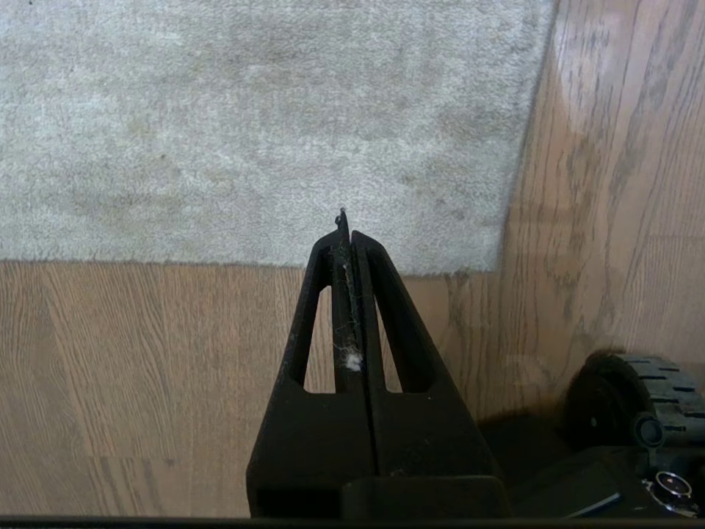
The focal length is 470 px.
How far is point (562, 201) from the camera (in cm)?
46.7
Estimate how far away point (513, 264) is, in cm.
49.6
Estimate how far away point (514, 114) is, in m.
0.420
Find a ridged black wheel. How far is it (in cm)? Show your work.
Location: (627, 384)
Edge pixels: (566, 400), (701, 397)
Size in pixels = √((701 - 566)² + (400 - 397)²) = 135 px
True size ≈ 13.7 cm
Distance from the camera = focal length × true size / size in pixels = 470 × 13.7 / 135 = 47.7 cm
